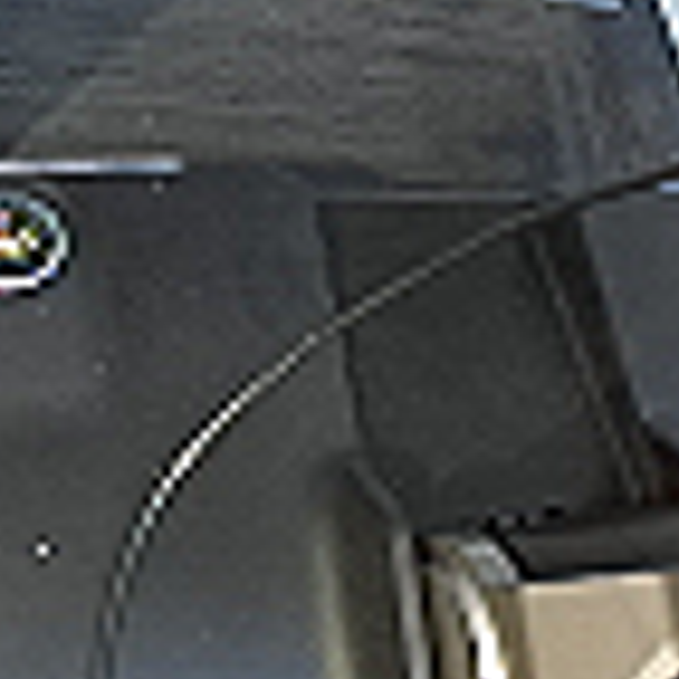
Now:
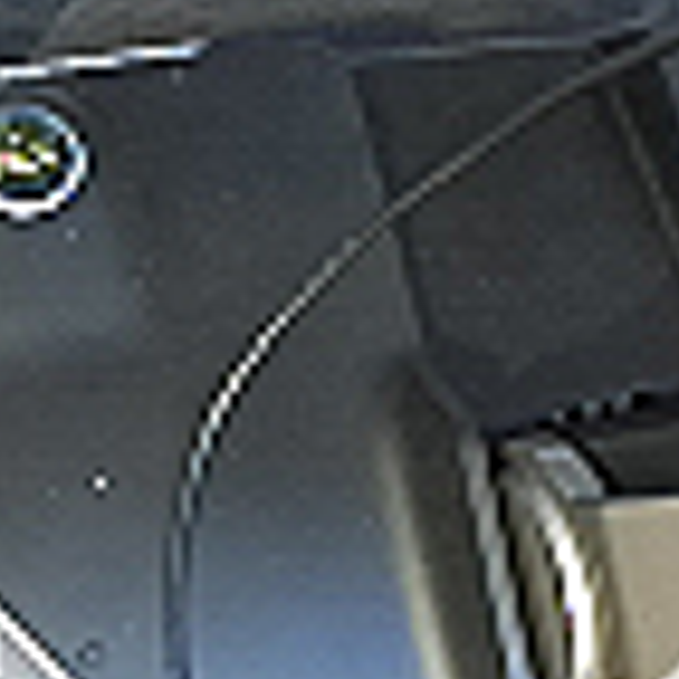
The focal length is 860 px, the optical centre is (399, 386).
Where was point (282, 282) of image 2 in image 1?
[234, 375]
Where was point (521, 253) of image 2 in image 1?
[451, 374]
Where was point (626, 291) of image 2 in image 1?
[543, 417]
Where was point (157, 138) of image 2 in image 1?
[133, 237]
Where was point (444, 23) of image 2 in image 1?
[389, 171]
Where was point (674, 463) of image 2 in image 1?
[583, 564]
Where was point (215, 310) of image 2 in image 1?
[170, 396]
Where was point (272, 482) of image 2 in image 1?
[209, 562]
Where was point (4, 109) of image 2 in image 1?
out of view
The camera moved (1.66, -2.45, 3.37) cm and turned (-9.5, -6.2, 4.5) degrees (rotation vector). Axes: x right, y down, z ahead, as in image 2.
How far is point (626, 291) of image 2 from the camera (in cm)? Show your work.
Match in image 1: (543, 417)
Lens distortion: small
With the camera's turn undone = (543, 417) rotated by (9.5, 6.2, -4.5) degrees = (639, 257)
Parallax in y = 257 − 291 = -34 px
Pixels from centre = 257 − 386 = -129 px
Depth = (focal length × move down − pixels from centre × move ahead) / parallax = (860 × (-2.45) − (-129) × 3.37) / (-34) = (-2107 − (-434.73)) / (-34) = -1672.27 / (-34) = 49.2 cm
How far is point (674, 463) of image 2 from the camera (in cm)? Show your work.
Match in image 1: (583, 564)
Lens distortion: small
With the camera's turn undone = (583, 564) rotated by (9.5, 6.2, -4.5) degrees = (687, 403)
Parallax in y = 403 − 463 = -60 px
Pixels from centre = 403 − 386 = 17 px
Depth = (focal length × move down − pixels from centre × move ahead) / parallax = (860 × (-2.45) − 17 × 3.37) / (-60) = (-2107 − 57.29) / (-60) = -2164.29 / (-60) = 36.1 cm
